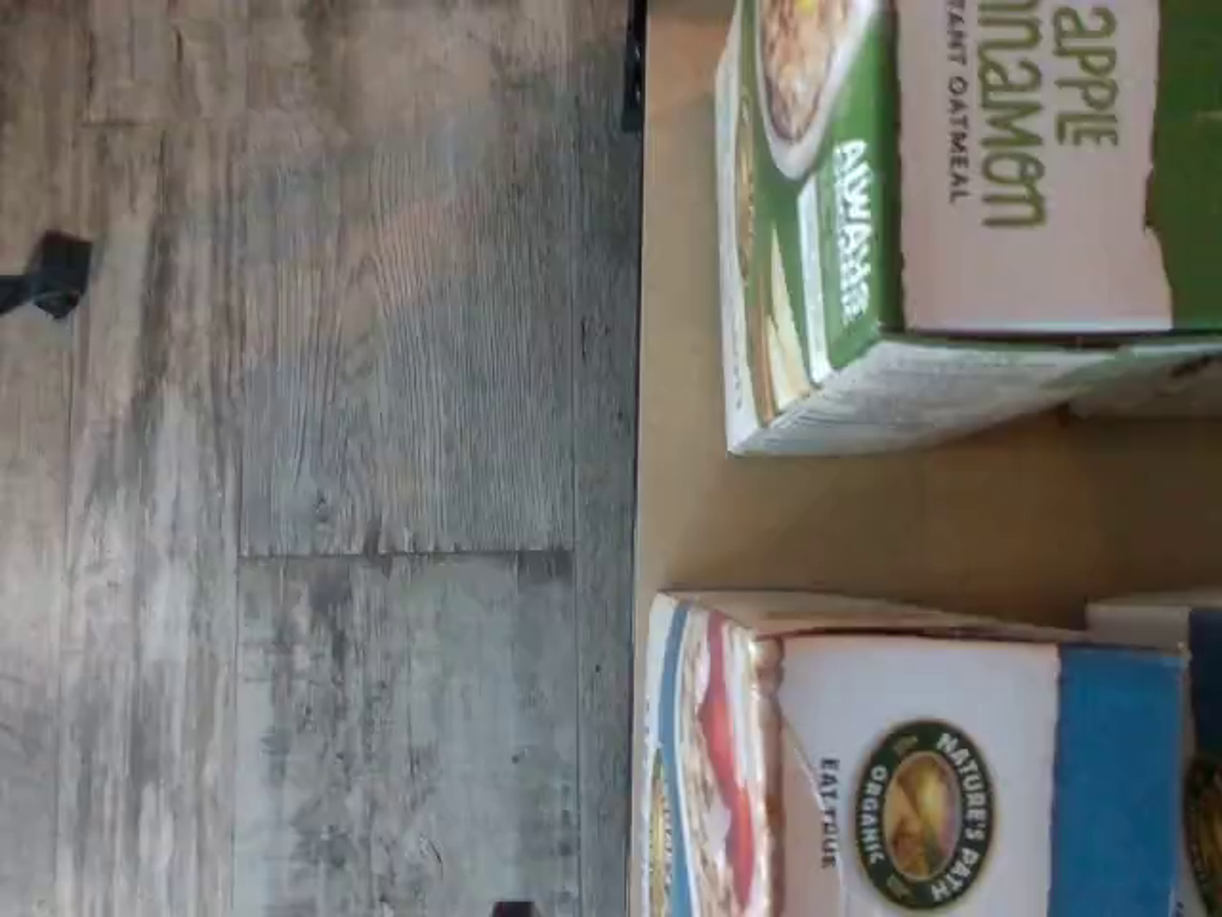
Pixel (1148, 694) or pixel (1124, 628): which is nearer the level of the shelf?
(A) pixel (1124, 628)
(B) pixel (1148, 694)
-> A
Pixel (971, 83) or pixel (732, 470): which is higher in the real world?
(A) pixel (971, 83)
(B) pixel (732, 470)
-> A
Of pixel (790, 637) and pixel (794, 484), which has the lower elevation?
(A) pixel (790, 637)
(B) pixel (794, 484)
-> B
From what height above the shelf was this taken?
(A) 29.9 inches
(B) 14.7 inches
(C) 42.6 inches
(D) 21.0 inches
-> B
